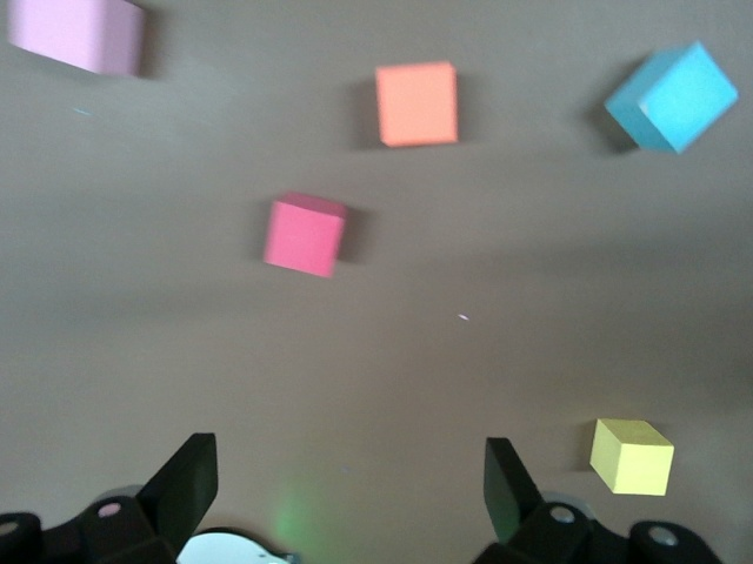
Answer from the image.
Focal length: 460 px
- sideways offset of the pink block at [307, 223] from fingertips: 5.5 cm to the left
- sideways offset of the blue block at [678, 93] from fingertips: 25.3 cm to the right
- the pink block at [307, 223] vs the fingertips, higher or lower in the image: higher
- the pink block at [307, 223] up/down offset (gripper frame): 9.7 cm up
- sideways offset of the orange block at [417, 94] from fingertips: 4.0 cm to the right
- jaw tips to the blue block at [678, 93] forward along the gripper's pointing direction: 22.4 cm
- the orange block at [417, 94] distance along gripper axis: 22.4 cm
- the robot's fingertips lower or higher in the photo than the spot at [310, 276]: lower
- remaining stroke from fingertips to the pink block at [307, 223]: 25.5 cm
